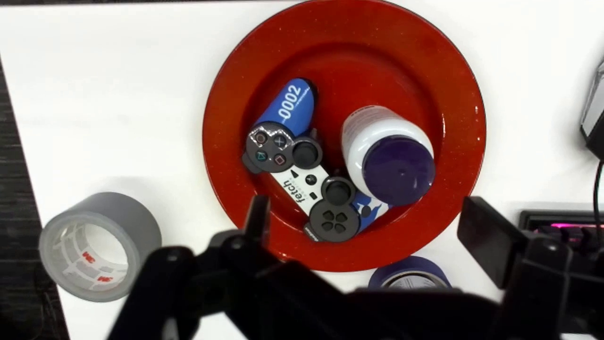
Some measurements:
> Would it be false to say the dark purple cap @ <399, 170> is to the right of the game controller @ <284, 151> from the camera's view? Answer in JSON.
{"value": "no"}
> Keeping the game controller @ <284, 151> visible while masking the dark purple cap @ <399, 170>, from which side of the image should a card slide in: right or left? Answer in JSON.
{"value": "right"}
